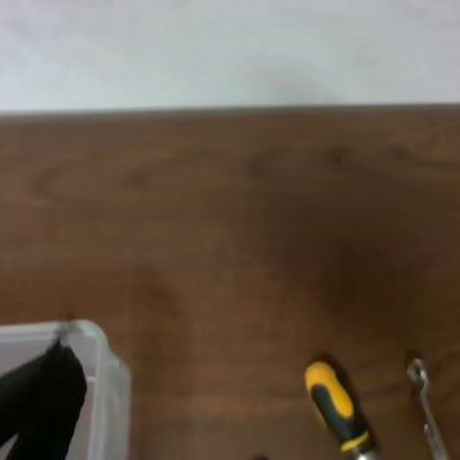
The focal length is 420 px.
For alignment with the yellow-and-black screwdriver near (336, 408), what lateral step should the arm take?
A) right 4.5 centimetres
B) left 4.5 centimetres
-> A) right 4.5 centimetres
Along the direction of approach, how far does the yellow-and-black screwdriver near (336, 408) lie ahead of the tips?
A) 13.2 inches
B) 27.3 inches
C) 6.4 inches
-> C) 6.4 inches
